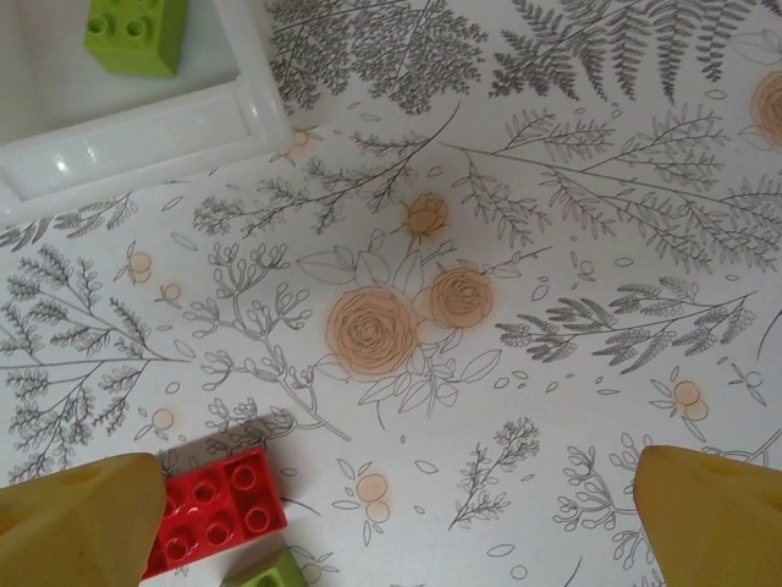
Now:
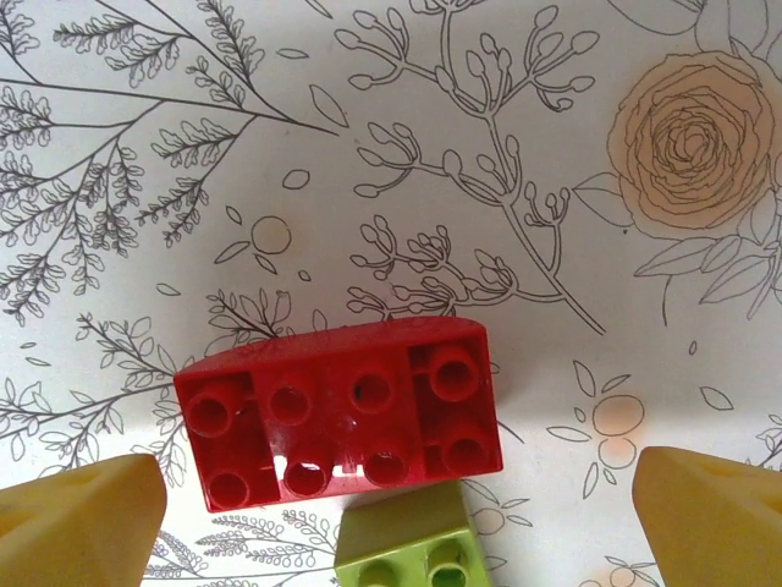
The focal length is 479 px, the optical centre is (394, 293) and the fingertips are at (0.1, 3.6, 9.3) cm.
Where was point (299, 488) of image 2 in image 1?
[174, 556]
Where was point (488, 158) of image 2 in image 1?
[267, 358]
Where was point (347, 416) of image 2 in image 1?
[194, 510]
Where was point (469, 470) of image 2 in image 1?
[265, 529]
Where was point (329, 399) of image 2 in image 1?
[183, 502]
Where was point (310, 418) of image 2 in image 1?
[177, 515]
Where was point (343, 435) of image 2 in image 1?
[193, 522]
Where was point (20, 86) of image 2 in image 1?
[33, 367]
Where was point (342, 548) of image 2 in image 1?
out of view
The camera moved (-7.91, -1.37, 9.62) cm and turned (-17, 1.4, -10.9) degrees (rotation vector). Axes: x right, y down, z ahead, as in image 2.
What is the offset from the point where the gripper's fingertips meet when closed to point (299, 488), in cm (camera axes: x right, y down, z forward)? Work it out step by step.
Match in image 1: (174, 556)
Lens distortion: small
With the camera's turn undone = (174, 556) rotated by (17, -1.4, 10.9) degrees = (152, 354)
Disparity in x = 152 − 299 = -147 px
Pixels from centre = 152 − 394 = -242 px
Depth = (focal length × move right − pixels from centre × move ahead) ÷ disparity = (479 × (-7.91) − (-242) × 9.62) ÷ (-147) = (-3788.89 − (-2328.04)) ÷ (-147) = -1460.85 ÷ (-147) = 9.9 cm
Right of the camera = (x − centre x) × depth ÷ focal length = (299 − 394) × 9.9 ÷ 479 = -2.0 cm
Down from the camera = (y − centre y) × depth ÷ focal length = (488 − 293) × 9.9 ÷ 479 = 4.0 cm
From the fingertips = (right, down, depth) − fingertips = (-2.0, 4.0, 9.9) − (0.1, 3.6, 9.3) = (-2.1, 0.4, 0.6) cm
Between the fingers? maybe
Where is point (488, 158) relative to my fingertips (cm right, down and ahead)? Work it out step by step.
Match in image 1: (267, 358)
Lens distortion: small
With the camera's turn undone = (267, 358) rotated by (17, -1.4, 10.9) degrees = (256, 189)
Disparity in x = 256 − 488 = -232 px
Pixels from centre = 256 − 394 = -138 px
Depth = (focal length × move right − pixels from centre × move ahead) ÷ disparity = (479 × (-7.91) − (-138) × 9.62) ÷ (-232) = (-3788.89 − (-1327.56)) ÷ (-232) = -2461.33 ÷ (-232) = 10.6 cm
Right of the camera = (x − centre x) × depth ÷ focal length = (488 − 394) × 10.6 ÷ 479 = 2.1 cm
Down from the camera = (y − centre y) × depth ÷ focal length = (158 − 293) × 10.6 ÷ 479 = -3.0 cm
From the fingertips = (right, down, depth) − fingertips = (2.1, -3.0, 10.6) − (0.1, 3.6, 9.3) = (2.0, -6.6, 1.3) cm
Between the fingers? no
